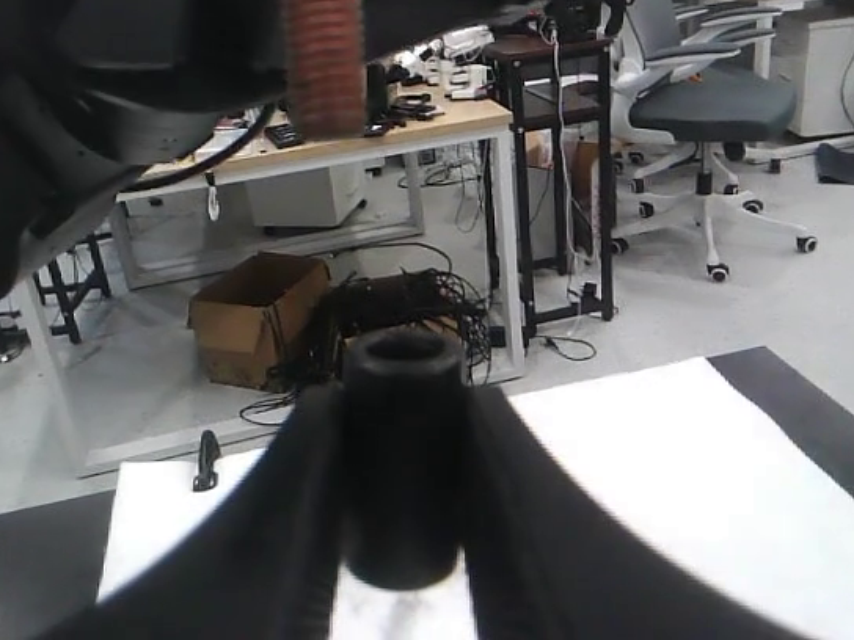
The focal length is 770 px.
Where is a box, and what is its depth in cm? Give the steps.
Pixel: (250, 317)
Opposite edges: (202, 367), (311, 258)
Size in the image = sqrt((311 - 202)^2 + (367 - 258)^2) = 154 px
Real size ≈ 45.7 cm
Distance from the camera = focal length * real size / size in the image = 770 * 45.7 / 154 = 228.5 cm
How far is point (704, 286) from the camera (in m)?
2.451
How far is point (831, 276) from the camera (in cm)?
240.3
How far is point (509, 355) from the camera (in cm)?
215.1
